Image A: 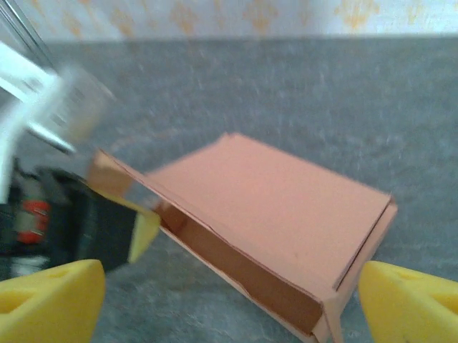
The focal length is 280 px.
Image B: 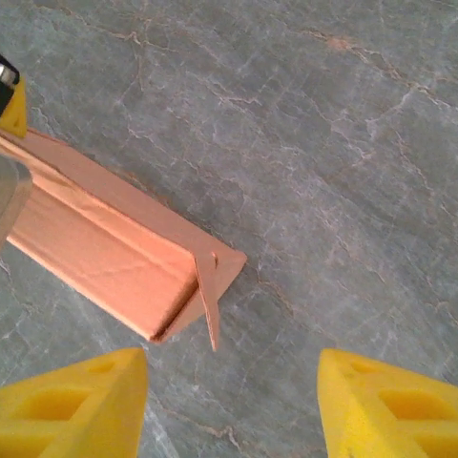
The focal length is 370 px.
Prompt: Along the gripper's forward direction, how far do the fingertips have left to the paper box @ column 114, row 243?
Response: 2.4 in

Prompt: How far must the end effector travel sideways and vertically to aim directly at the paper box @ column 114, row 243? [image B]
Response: 1.8 in left / 0.1 in up

